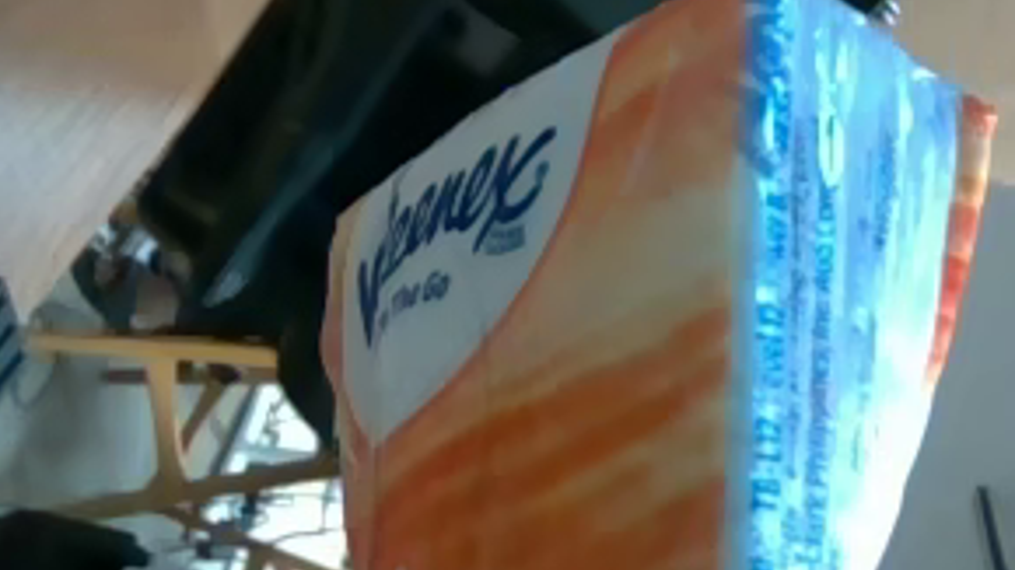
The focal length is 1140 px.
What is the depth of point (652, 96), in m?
0.064
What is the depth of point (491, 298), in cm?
7.0
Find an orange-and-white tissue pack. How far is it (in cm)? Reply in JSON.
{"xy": [652, 267], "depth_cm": 6.1}
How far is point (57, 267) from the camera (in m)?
0.721
